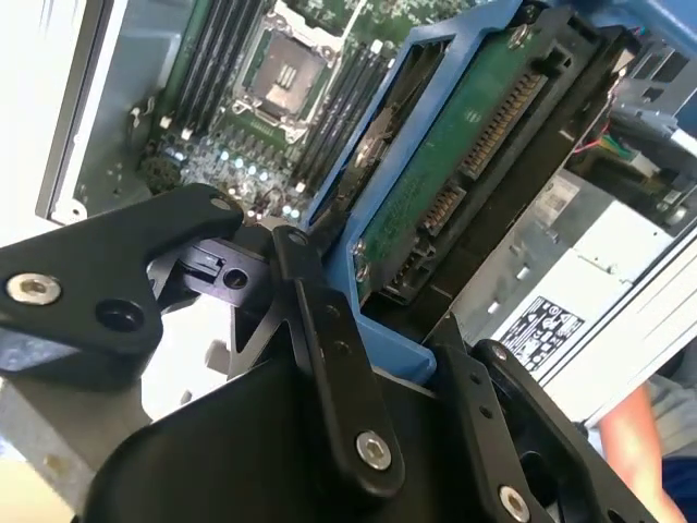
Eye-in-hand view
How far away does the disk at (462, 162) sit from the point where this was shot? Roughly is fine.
around 0.11 m
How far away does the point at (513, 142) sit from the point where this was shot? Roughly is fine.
around 0.11 m
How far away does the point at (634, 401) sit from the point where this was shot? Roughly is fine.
around 0.73 m
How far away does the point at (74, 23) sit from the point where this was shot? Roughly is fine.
around 0.25 m
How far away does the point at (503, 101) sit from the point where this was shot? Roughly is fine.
around 0.11 m
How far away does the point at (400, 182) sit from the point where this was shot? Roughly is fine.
around 0.13 m
